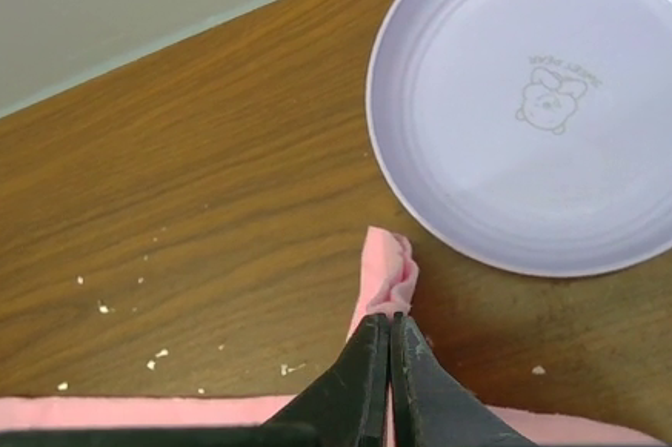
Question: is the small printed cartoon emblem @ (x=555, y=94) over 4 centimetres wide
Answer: no

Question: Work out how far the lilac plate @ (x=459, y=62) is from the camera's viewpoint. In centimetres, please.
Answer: about 34.1 centimetres

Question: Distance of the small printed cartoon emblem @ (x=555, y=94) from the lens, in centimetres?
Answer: about 32.9 centimetres

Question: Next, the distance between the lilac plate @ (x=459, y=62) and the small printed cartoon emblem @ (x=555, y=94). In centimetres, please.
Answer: about 5.7 centimetres

